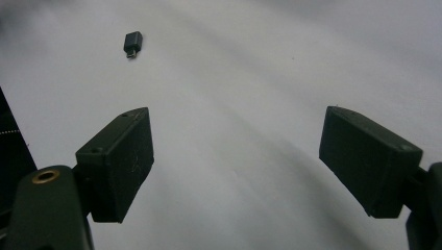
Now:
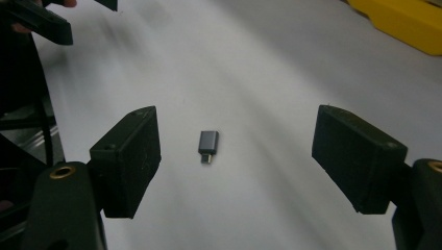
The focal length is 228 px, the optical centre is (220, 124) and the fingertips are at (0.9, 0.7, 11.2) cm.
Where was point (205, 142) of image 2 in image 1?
[129, 41]
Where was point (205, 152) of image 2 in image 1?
[130, 48]
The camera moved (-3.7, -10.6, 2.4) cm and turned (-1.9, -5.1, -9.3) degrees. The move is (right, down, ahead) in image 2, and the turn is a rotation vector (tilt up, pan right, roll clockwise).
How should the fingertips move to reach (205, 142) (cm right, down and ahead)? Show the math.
Same point in image 1: (129, 41)
Lens distortion: small
Without the rotation = (129, 41) rotated by (1.9, 5.1, 9.3) degrees = (165, 23)
Parallax in y = 23 - 142 = -119 px
Pixels from centre = 23 - 124 = -101 px
Depth = (focal length · move down - pixels from centre · move ahead) / parallax = (228 · (-10.6) - (-101) · 2.4) / (-119) = (-2416.8 - (-242.4)) / (-119) = -2174.4 / (-119) = 18.3 cm
Right of the camera = (x - centre x) · depth / focal length = (205 - 220) · 18.3 / 228 = -1.2 cm
Down from the camera = (y - centre y) · depth / focal length = (142 - 124) · 18.3 / 228 = 1.4 cm
Offset = (right, down, depth) - fingertips = (-1.2, 1.4, 18.3) - (0.9, 0.7, 11.2) = (-2.1, 0.7, 7.1) cm
Is that point where the fingertips would close? no
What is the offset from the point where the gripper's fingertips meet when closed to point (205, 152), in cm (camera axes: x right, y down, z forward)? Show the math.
Same point in image 1: (130, 48)
Lens distortion: small
Without the rotation = (130, 48) rotated by (1.9, 5.1, 9.3) degrees = (165, 30)
Parallax in y = 30 - 152 = -122 px
Pixels from centre = 30 - 124 = -94 px
Depth = (focal length · move down - pixels from centre · move ahead) / parallax = (228 · (-10.6) - (-94) · 2.4) / (-122) = (-2416.8 - (-225.6)) / (-122) = -2191.2 / (-122) = 18.0 cm
Right of the camera = (x - centre x) · depth / focal length = (205 - 220) · 18.0 / 228 = -1.2 cm
Down from the camera = (y - centre y) · depth / focal length = (152 - 124) · 18.0 / 228 = 2.2 cm
Offset = (right, down, depth) - fingertips = (-1.2, 2.2, 18.0) - (0.9, 0.7, 11.2) = (-2.1, 1.5, 6.8) cm
Is that point where the fingertips would close? no
